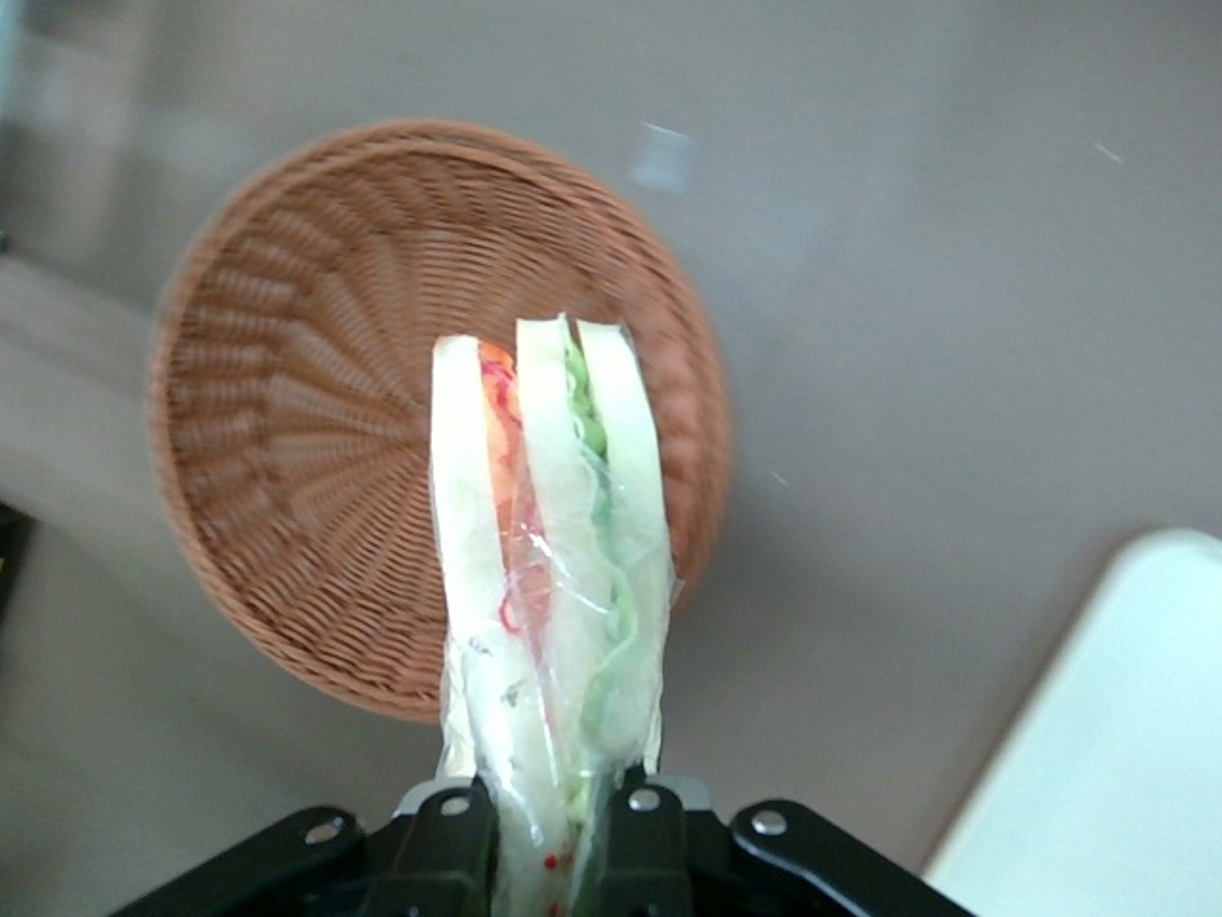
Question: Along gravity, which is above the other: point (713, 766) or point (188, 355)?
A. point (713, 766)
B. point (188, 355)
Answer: B

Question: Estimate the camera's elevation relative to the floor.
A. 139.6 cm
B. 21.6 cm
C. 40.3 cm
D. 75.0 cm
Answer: C

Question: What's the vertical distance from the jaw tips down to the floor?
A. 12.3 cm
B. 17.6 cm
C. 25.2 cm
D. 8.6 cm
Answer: C

